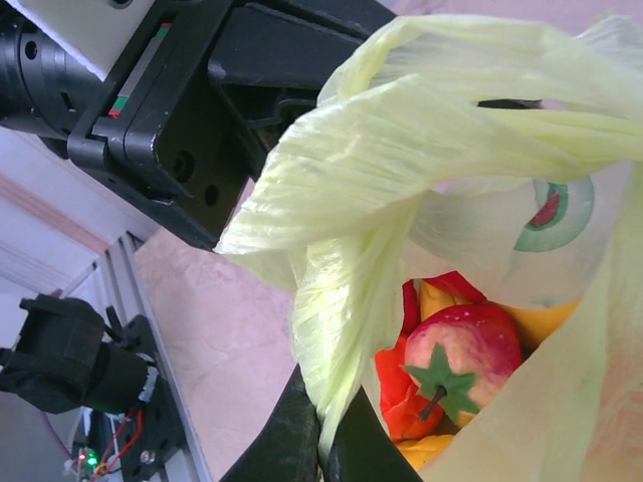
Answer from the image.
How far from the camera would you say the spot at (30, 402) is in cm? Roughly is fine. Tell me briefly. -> Approximately 34cm.
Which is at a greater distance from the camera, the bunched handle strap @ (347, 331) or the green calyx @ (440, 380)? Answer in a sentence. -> The green calyx is further.
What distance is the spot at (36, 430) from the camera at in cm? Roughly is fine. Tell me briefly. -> Looks like 49cm.
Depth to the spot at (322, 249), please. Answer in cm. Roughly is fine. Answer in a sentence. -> I'd estimate 9cm.
